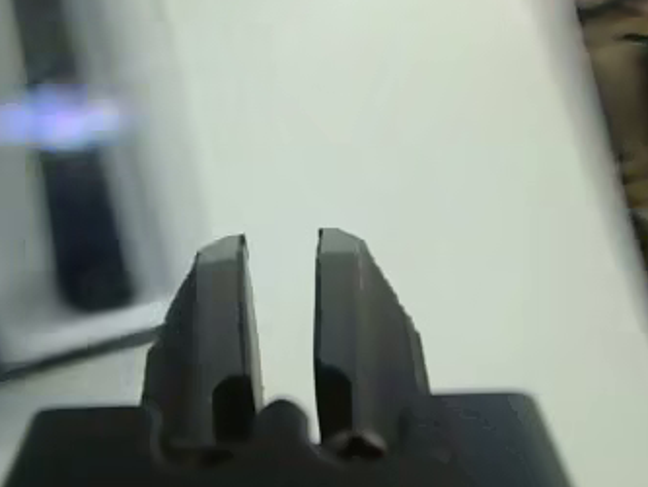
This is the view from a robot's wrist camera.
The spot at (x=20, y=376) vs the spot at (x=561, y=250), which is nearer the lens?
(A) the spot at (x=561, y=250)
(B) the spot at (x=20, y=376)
(B)
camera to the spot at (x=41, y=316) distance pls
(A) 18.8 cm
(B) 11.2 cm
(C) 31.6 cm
(B)
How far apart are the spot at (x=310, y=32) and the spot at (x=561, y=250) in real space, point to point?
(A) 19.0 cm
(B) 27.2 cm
(B)
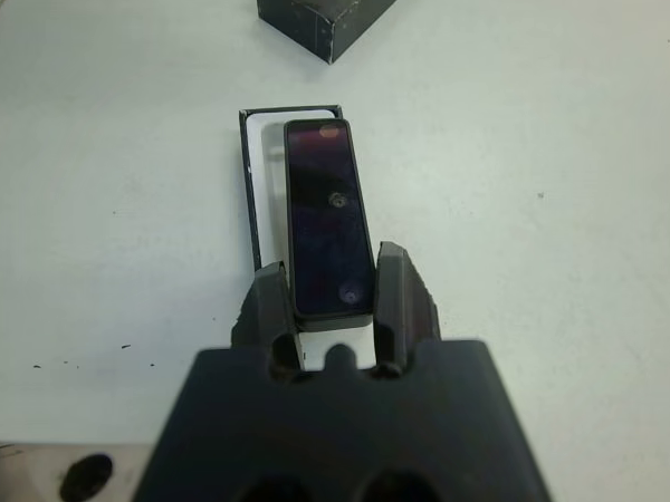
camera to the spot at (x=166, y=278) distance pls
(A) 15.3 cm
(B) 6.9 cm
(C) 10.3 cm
(A)
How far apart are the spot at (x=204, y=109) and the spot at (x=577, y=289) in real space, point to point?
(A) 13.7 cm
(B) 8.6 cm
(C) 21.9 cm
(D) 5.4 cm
(C)
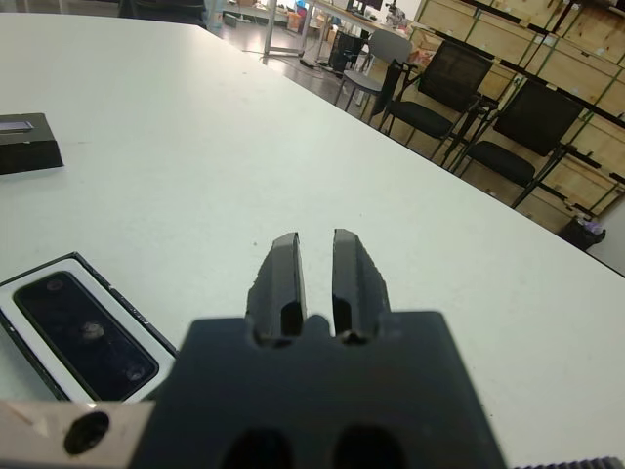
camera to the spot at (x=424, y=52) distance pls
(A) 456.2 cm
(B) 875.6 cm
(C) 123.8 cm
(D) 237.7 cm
(D)
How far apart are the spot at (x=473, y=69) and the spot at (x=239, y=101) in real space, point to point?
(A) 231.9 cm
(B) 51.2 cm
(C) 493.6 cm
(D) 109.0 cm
(A)
